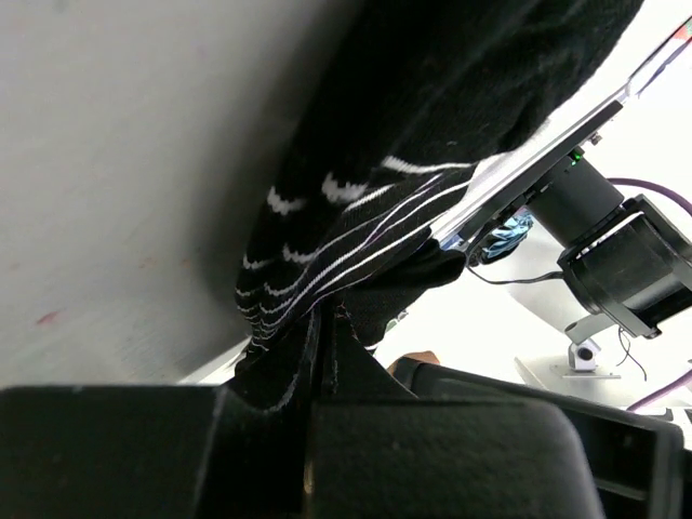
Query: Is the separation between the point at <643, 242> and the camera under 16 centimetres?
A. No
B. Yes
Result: A
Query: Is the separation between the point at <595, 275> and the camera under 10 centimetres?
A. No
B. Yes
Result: A
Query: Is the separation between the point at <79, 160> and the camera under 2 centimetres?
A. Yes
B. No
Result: B
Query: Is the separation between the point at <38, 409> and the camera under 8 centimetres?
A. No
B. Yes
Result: B
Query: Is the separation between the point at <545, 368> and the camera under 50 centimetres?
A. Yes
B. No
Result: B
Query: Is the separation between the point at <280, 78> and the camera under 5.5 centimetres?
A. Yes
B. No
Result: A
